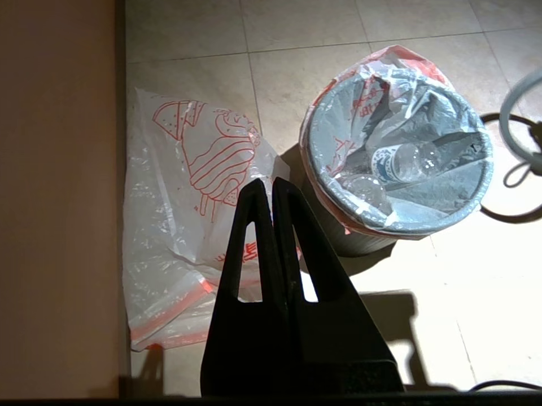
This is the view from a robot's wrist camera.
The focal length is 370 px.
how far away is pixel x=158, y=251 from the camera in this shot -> About 599 mm
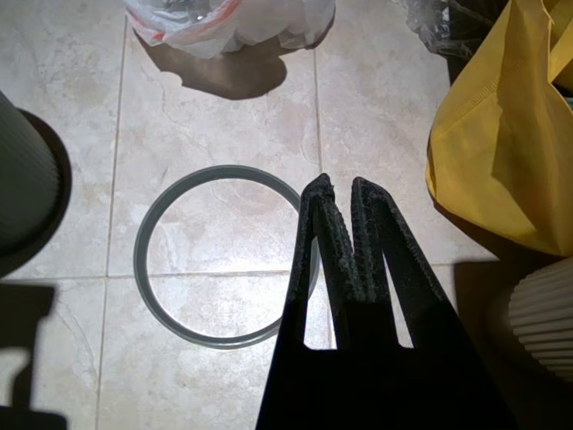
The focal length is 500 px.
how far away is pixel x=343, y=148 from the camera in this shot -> About 753 mm
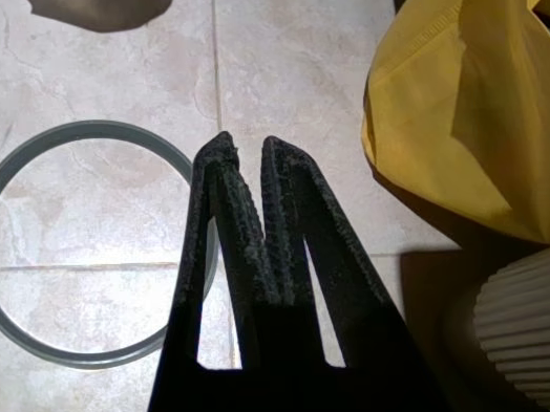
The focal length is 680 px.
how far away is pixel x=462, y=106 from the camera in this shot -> About 622 mm
